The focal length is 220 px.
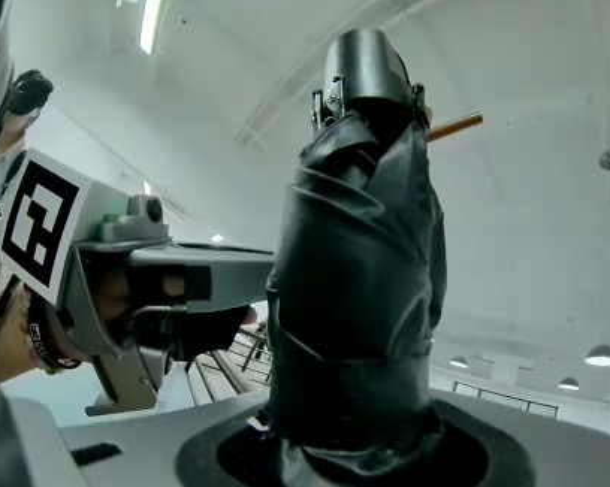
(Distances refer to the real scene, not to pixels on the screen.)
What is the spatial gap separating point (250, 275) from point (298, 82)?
265.4 cm

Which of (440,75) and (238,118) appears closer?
(440,75)

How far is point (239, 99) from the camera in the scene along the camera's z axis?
8.871 ft

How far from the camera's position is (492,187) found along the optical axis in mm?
2023

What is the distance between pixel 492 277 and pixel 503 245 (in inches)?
36.36

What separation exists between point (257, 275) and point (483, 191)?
298.9 cm

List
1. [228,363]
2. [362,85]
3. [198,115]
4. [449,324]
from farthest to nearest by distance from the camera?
[449,324] → [198,115] → [228,363] → [362,85]

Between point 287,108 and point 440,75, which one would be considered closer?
point 440,75

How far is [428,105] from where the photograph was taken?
5.994 ft

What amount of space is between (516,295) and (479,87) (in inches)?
145.05

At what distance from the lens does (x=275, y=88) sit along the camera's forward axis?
2297 millimetres

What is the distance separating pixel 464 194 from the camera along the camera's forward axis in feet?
7.76

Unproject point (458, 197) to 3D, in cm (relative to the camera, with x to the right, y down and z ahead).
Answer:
(191.0, -64.0, 245.1)

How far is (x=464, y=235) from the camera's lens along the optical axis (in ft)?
9.36

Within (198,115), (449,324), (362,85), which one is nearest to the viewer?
(362,85)

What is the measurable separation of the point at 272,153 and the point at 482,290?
14.746 ft

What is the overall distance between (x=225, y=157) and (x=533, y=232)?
4.64 meters

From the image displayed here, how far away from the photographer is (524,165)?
1.59 metres

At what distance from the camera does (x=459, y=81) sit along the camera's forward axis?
4.824 feet

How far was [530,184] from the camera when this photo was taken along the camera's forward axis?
66.01 inches

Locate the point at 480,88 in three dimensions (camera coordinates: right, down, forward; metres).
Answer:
(1.404, -1.408, 1.401)

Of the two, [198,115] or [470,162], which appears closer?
[470,162]

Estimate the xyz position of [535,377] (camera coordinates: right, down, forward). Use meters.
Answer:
(5.773, 3.345, 3.228)
